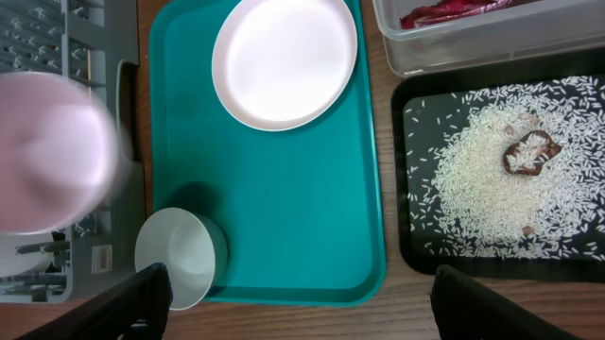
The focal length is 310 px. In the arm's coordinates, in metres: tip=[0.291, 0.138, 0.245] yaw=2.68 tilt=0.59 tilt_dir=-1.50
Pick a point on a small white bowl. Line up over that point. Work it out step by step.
Small white bowl: pixel (181, 241)
Spot straight below the gripper: (374, 216)
Gap right in the image: about -0.253 m
Gap up in the image: about -0.041 m
Image right, in the arm's axes = (cos(yaw), sin(yaw)) = (cos(2.68), sin(2.68)) = (-0.895, 0.445)
Image up, in the arm's axes = (-sin(yaw), cos(yaw)) = (-0.445, -0.895)
Move = gap right * image right + gap up * image up = -0.253 * (-0.895, 0.445) + (-0.041) * (-0.445, -0.895) = (0.245, -0.076) m
Goal = tip + move = (0.291, 0.138) + (0.245, -0.076) = (0.536, 0.062) m
Length of the move = sqrt(0.245^2 + (-0.076)^2) = 0.257 m
Lined up to begin with (within 0.02 m)? 0.257 >= 0.02, so no
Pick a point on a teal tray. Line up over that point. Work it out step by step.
Teal tray: pixel (285, 185)
Spot straight below the gripper: (374, 216)
Gap right in the image: about -0.106 m
Gap up in the image: about 0.033 m
Image right, in the arm's axes = (cos(yaw), sin(yaw)) = (cos(2.68), sin(2.68)) = (-0.895, 0.445)
Image up, in the arm's axes = (-sin(yaw), cos(yaw)) = (-0.445, -0.895)
Move = gap right * image right + gap up * image up = -0.106 * (-0.895, 0.445) + 0.033 * (-0.445, -0.895) = (0.080, -0.077) m
Goal = tip + move = (0.291, 0.138) + (0.080, -0.077) = (0.371, 0.061) m
Length of the move = sqrt(0.080^2 + (-0.077)^2) = 0.111 m
Lined up to begin with (within 0.02 m)? 0.111 >= 0.02, so no
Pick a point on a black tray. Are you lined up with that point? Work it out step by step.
Black tray: pixel (543, 69)
Spot straight below the gripper: (374, 216)
Gap right in the image: about 0.156 m
Gap up in the image: about 0.141 m
Image right, in the arm's axes = (cos(yaw), sin(yaw)) = (cos(2.68), sin(2.68)) = (-0.895, 0.445)
Image up, in the arm's axes = (-sin(yaw), cos(yaw)) = (-0.445, -0.895)
Move = gap right * image right + gap up * image up = 0.156 * (-0.895, 0.445) + 0.141 * (-0.445, -0.895) = (-0.202, -0.057) m
Goal = tip + move = (0.291, 0.138) + (-0.202, -0.057) = (0.089, 0.081) m
Length of the move = sqrt((-0.202)^2 + (-0.057)^2) = 0.210 m
Lined up (within 0.02 m)? 0.210 >= 0.02, so no
